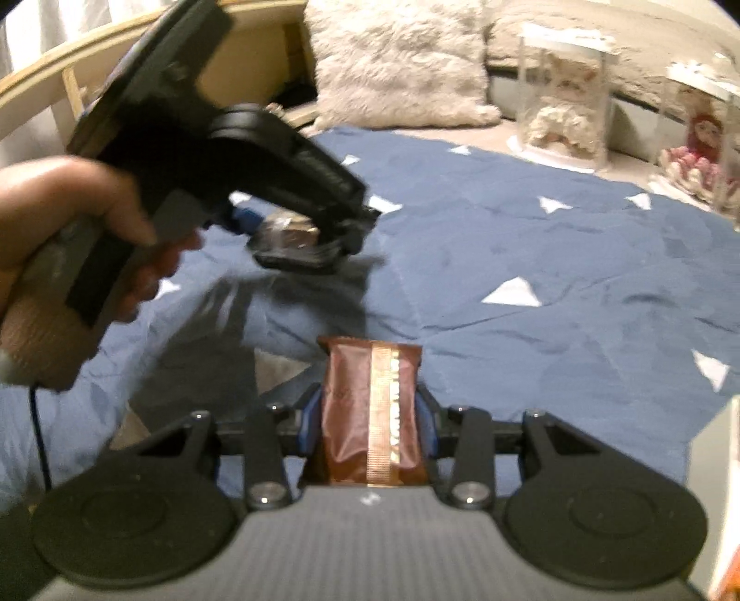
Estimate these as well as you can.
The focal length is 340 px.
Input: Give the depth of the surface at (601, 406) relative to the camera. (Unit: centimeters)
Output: 16.4
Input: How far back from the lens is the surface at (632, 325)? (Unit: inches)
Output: 7.7
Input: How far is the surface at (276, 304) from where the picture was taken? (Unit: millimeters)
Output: 252
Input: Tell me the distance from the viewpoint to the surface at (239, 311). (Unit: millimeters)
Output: 247
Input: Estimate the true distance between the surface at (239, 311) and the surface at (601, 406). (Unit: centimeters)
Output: 25.6
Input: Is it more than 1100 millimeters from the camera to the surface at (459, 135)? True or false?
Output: false
